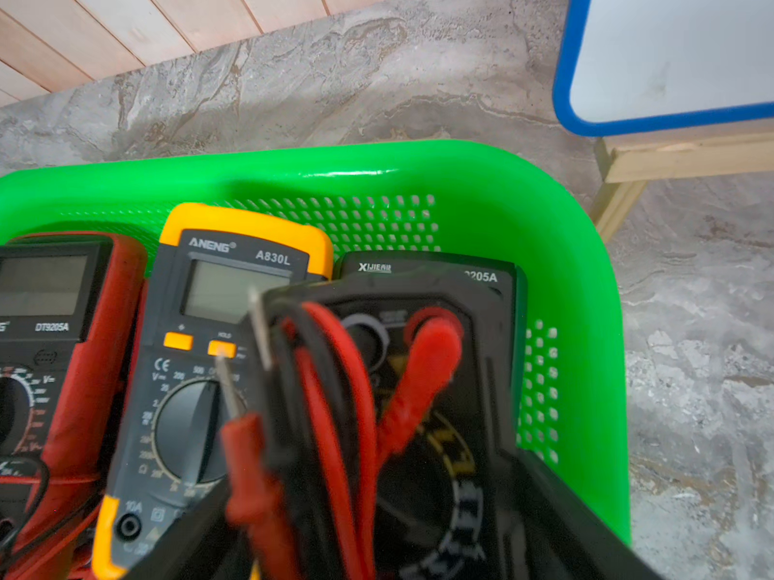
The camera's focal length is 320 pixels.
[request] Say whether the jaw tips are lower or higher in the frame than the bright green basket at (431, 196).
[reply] The jaw tips are lower in the frame.
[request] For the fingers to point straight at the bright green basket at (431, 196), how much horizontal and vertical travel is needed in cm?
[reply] 2 cm right and 5 cm up, then it's aligned.
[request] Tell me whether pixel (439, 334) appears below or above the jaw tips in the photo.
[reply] In the photo, pixel (439, 334) is above the jaw tips.
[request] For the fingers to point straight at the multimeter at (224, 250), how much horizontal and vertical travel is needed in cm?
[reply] 7 cm left and 4 cm up, then it's aligned.
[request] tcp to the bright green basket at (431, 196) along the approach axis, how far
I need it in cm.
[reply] About 9 cm along the axis.
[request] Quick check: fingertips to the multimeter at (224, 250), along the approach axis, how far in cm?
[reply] About 6 cm.
